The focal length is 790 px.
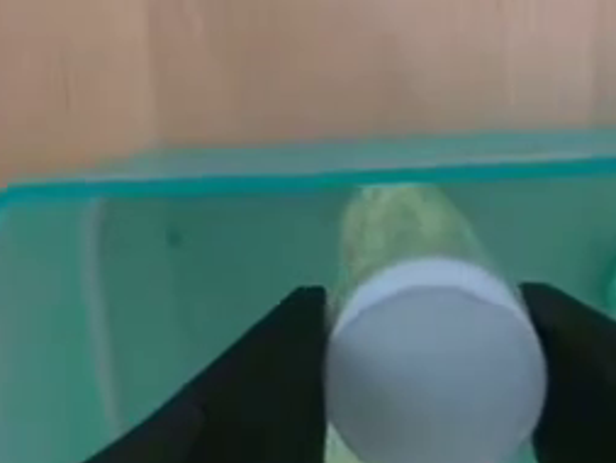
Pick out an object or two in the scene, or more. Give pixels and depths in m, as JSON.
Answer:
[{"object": "green bin", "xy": [191, 281], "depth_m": 0.165}]

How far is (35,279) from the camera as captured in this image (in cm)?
16.3

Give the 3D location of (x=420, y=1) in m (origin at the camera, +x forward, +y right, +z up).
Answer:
(0.148, 0.022, 0.044)

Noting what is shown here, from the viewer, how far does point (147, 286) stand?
0.166 metres

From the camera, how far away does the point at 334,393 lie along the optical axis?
8.9 cm

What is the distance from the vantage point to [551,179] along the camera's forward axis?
160 millimetres

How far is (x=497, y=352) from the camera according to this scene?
0.286 feet

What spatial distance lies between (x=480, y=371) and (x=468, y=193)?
0.257 ft

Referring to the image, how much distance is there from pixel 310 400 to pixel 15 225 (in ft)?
0.307

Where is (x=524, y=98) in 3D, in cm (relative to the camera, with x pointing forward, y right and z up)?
(15.4, 4.3, 2.6)

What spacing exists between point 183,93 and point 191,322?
0.048m

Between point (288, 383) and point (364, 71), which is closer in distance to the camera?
point (288, 383)

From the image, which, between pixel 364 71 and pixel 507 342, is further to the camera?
pixel 364 71

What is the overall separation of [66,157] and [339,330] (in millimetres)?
87

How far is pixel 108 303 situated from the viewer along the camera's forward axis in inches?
6.53

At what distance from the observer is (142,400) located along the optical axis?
172 mm

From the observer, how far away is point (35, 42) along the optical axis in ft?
0.489

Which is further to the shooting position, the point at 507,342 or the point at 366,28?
the point at 366,28
